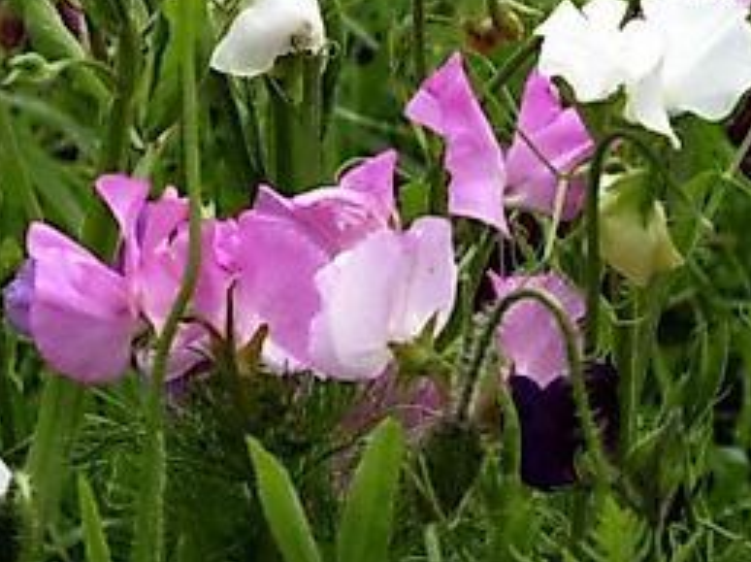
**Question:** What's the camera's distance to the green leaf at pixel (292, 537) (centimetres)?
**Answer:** Its depth is about 102.3 cm.

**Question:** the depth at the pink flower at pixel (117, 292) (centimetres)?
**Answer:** Depth: 104.6 cm.

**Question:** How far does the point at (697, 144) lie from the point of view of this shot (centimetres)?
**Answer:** 121.2 cm from the camera.

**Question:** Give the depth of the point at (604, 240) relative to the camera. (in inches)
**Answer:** Around 41.2 in.

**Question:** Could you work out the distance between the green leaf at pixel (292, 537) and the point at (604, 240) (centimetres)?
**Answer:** Roughly 8.5 cm in a straight line.

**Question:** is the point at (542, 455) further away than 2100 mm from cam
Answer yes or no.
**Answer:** no

